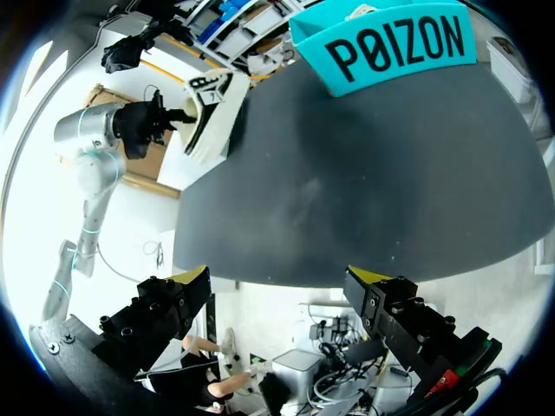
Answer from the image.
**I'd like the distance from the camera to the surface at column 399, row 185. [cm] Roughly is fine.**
That's 23 centimeters.

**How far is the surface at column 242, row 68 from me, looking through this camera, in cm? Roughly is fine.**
The surface at column 242, row 68 sits about 207 centimeters away.

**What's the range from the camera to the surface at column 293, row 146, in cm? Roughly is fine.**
It's 39 centimeters away.

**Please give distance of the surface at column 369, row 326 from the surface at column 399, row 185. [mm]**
Approximately 222 millimeters.

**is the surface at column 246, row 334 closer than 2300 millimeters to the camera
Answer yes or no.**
yes

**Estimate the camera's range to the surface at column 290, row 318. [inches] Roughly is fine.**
About 42 inches from the camera.

